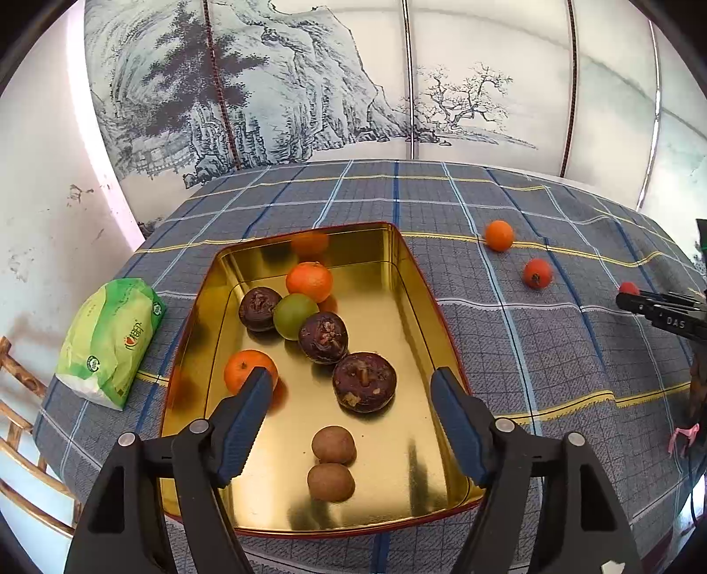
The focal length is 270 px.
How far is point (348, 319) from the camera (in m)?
0.23
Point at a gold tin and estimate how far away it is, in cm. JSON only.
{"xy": [411, 283], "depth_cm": 21.5}
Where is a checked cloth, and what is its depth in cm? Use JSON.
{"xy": [553, 353], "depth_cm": 18.1}
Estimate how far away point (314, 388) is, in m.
0.19
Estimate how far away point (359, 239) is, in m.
0.26
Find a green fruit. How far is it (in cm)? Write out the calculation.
Location: (294, 316)
Endpoints: (279, 333), (306, 296)
Apparent span = √((306 − 279)² + (333 − 296)²) = 46 px
True span ≈ 3.6 cm
Depth = focal length × true span / apparent span = 270 × 3.6 / 46 = 21.1 cm
